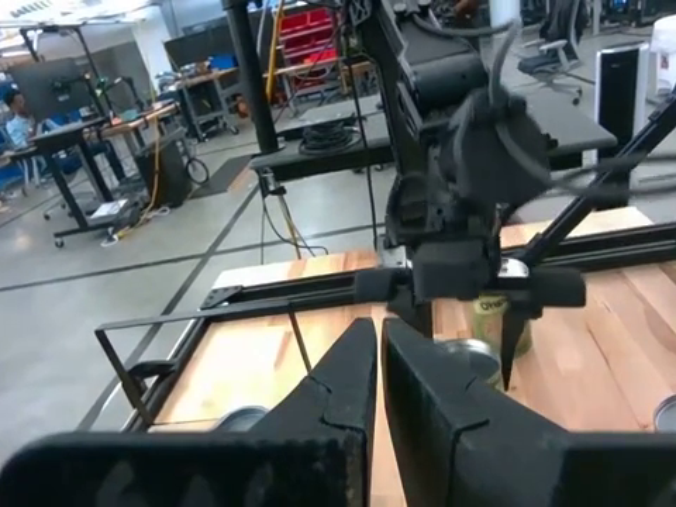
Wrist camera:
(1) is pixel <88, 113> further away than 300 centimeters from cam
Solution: Yep.
